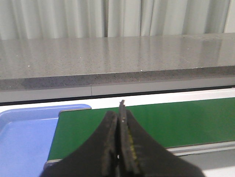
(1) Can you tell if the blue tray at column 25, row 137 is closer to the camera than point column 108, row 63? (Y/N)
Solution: Y
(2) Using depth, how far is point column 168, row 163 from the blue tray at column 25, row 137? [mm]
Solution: roughly 466 mm
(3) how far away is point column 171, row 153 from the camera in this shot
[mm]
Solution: roughly 67 mm
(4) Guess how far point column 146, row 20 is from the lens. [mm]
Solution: roughly 1023 mm
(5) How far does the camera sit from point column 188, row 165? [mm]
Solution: roughly 61 mm
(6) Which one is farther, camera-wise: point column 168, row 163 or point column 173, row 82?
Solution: point column 173, row 82
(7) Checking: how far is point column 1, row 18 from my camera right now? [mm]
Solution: roughly 926 mm
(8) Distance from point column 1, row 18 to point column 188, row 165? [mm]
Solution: roughly 1115 mm
